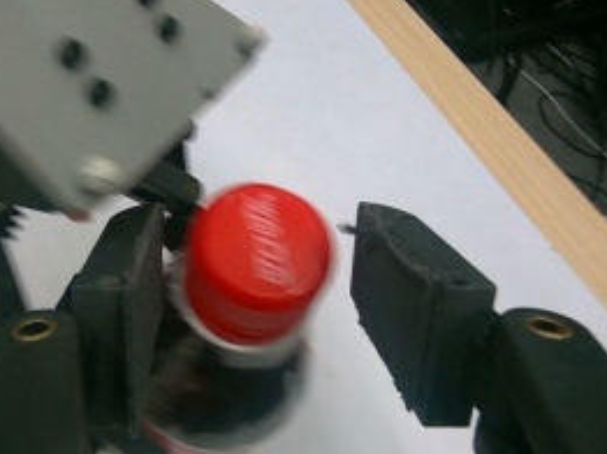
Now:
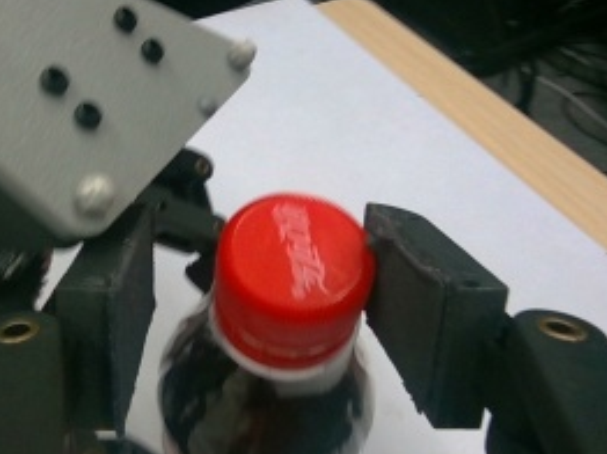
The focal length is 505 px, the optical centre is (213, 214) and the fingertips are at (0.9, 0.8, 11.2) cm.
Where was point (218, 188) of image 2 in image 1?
[195, 146]
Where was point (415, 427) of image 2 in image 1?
[351, 390]
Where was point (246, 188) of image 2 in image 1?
[220, 145]
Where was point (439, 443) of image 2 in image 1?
[372, 410]
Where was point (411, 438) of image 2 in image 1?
[347, 404]
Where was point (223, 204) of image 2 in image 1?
[198, 163]
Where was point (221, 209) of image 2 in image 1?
[195, 168]
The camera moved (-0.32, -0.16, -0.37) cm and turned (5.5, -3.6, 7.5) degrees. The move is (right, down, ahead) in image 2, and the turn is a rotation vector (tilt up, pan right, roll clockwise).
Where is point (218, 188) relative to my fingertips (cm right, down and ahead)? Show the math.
Same point in image 1: (195, 146)
Lens distortion: small
Without the rotation = (195, 146) rotated by (-5.5, 3.6, -7.5) degrees = (221, 196)
Shift in y = 196 − 188 = 8 px, too small to triangulate
Depth by eye ≈ 38.0 cm
Right of the camera = (x − centre x) × depth ÷ focal length = (218 − 213) × 38.0 ÷ 505 = 0.4 cm
Down from the camera = (y − centre y) × depth ÷ focal length = (188 − 214) × 38.0 ÷ 505 = -2.0 cm
Offset = (right, down, depth) − fingertips = (0.4, -2.0, 38.0) − (0.9, 0.8, 11.2) = (-0.5, -2.8, 26.8) cm
Between the fingers? no
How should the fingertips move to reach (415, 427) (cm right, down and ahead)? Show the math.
Same point in image 1: (351, 390)
Lens distortion: small
Without the rotation = (351, 390) rotated by (-5.5, 3.6, -7.5) degrees = (418, 428)
Shift in x = 418 − 415 = 3 px, too small to triangulate
Depth by eye ≈ 27.7 cm
Right of the camera ≈ 11.2 cm
Down from the camera ≈ 11.8 cm
Offset = (right, down, depth) − fingertips = (11.2, 11.8, 27.7) − (0.9, 0.8, 11.2) = (10.3, 11.0, 16.5) cm
Between the fingers? no
